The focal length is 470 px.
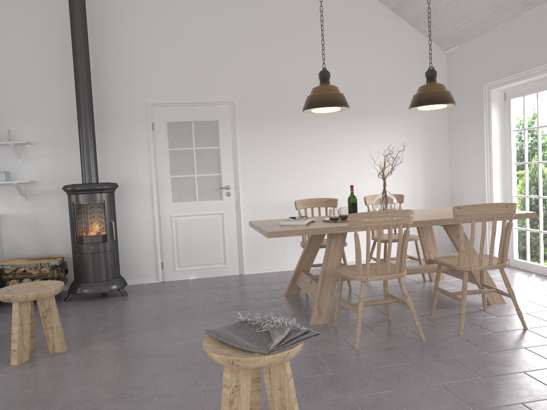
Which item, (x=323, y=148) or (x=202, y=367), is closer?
(x=202, y=367)

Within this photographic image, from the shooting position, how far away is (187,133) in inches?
218

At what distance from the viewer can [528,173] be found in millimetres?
5063

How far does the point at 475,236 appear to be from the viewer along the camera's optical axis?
224 inches

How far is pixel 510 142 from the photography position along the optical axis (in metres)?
5.25

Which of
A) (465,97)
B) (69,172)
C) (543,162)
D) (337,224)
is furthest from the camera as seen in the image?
(465,97)

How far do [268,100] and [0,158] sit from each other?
3.05 metres

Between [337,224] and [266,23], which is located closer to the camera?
[337,224]

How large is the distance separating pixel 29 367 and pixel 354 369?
6.88 feet

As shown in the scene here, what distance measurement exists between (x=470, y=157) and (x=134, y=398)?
15.5 ft

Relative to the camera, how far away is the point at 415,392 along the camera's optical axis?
97.3 inches

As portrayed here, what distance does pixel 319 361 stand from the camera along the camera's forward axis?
116 inches

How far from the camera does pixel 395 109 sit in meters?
5.98

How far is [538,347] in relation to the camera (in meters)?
2.99

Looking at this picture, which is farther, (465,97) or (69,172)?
(465,97)

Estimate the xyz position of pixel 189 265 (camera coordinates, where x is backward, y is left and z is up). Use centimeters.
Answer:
(-559, 99, -71)

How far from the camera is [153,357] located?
316 centimetres

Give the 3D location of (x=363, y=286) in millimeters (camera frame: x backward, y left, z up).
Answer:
(-3200, -608, -550)

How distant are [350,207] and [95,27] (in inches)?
138

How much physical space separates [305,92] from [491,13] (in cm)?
214

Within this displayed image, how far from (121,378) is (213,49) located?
3.92 m

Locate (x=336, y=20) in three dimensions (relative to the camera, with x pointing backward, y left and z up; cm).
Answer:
(-577, -77, 226)

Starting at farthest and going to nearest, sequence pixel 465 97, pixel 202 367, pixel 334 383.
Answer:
pixel 465 97, pixel 202 367, pixel 334 383
